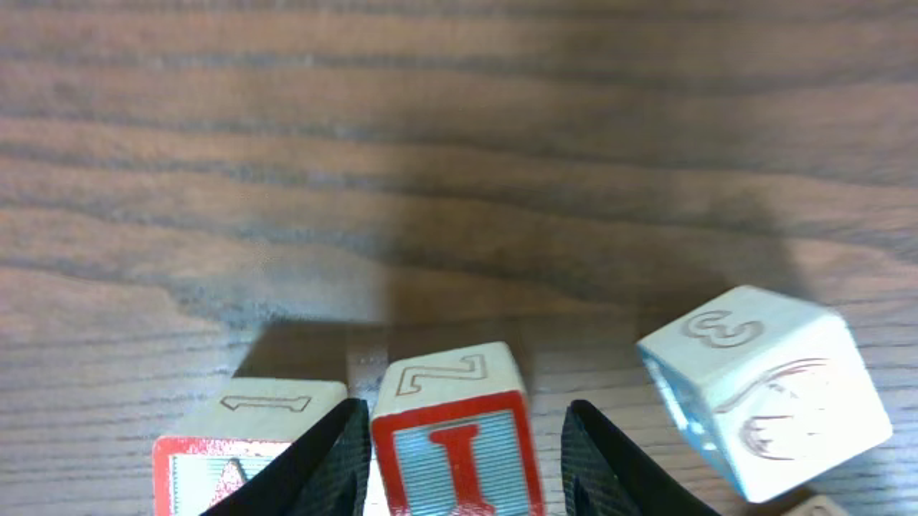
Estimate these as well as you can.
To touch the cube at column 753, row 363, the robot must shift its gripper 5.6 centimeters to the right, 1.6 centimeters up and 0.1 centimeters back.
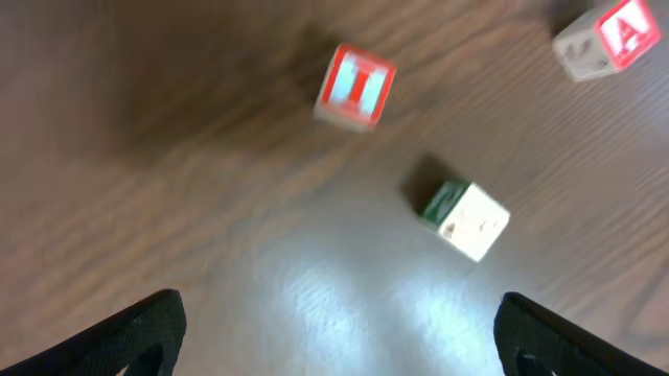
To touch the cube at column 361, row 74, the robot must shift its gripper 1.2 centimeters to the right, 5.0 centimeters up and 9.7 centimeters forward.
